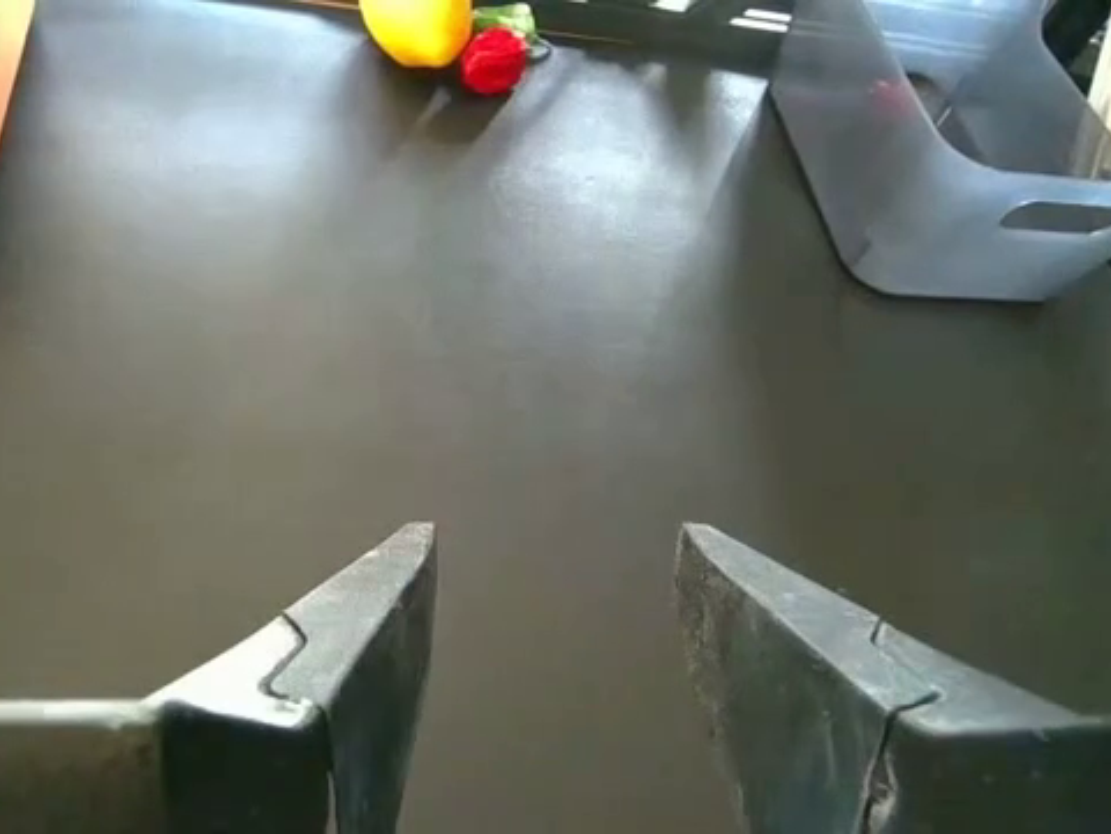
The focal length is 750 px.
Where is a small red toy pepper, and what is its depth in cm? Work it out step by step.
Pixel: (496, 56)
Endpoints: (461, 61), (526, 61)
Span in pixels = 526 − 461 = 65 px
Real span ≈ 3.5 cm
Distance from the camera = focal length × real span ÷ span in pixels = 750 × 3.5 ÷ 65 = 40.4 cm
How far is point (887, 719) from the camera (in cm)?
5.9
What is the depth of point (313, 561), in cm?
25.2
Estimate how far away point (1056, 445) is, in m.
0.328
